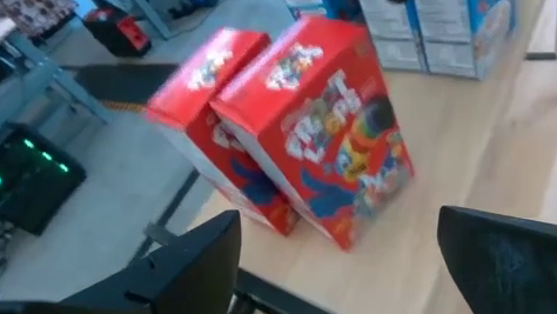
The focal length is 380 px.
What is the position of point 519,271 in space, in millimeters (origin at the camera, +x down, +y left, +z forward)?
(21, -45, 67)

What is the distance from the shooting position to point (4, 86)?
2.47 meters

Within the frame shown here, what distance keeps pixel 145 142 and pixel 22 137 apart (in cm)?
63.7

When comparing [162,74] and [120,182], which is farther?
[162,74]

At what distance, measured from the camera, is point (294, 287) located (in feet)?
0.80

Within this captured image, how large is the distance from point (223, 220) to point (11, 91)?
9.227 ft

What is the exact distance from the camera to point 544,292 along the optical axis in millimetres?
61

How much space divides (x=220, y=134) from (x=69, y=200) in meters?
2.53

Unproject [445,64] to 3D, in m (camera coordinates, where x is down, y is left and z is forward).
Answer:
(-0.071, -0.128, 0.282)

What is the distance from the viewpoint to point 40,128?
2707 millimetres

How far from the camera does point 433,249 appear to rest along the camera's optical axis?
217mm

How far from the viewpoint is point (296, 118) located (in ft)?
0.56

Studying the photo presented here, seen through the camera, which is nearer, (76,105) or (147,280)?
(147,280)

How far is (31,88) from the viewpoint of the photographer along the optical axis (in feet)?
7.99

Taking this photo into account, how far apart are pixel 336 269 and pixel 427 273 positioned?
5.5cm

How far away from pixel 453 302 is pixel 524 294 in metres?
0.30

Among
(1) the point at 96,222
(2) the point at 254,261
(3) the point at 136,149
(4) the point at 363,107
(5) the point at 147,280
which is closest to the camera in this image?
(5) the point at 147,280

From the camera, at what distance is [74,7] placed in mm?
3672

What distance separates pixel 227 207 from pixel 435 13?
0.21 meters

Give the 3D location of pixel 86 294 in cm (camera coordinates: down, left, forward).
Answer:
(2.2, 3.1, 6.4)

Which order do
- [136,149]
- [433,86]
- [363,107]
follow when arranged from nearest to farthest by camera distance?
1. [363,107]
2. [433,86]
3. [136,149]

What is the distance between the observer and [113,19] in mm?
3029

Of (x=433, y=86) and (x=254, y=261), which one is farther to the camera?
(x=433, y=86)
